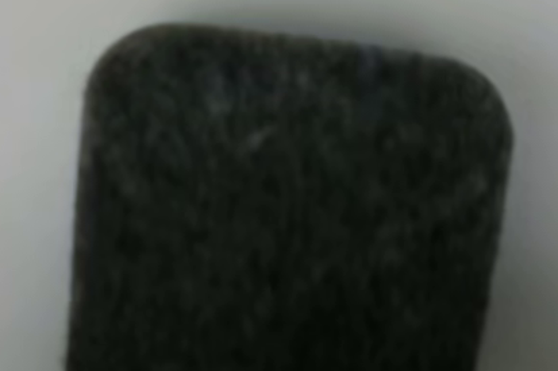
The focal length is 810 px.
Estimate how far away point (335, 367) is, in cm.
11.2
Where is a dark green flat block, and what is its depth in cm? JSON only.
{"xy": [285, 259], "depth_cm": 10.7}
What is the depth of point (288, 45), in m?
0.103
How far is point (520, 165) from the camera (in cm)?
12.3
